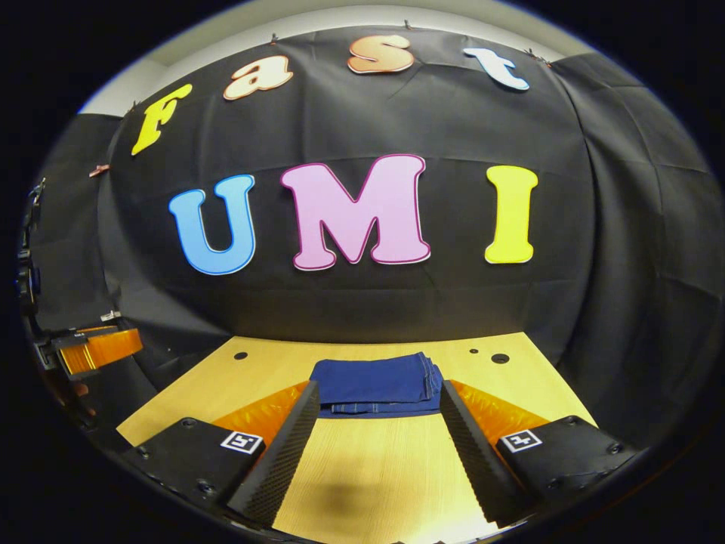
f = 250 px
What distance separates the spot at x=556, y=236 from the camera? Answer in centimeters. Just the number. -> 55.6
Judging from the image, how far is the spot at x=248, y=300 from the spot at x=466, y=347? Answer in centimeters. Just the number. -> 73.1
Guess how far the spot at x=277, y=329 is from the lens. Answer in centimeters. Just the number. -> 79.1
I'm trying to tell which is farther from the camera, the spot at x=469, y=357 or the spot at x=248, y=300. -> spot at x=248, y=300
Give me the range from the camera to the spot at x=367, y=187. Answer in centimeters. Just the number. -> 56.8
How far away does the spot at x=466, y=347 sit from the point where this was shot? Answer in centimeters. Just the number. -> 68.5
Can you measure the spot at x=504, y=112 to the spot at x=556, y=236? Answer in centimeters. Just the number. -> 45.2
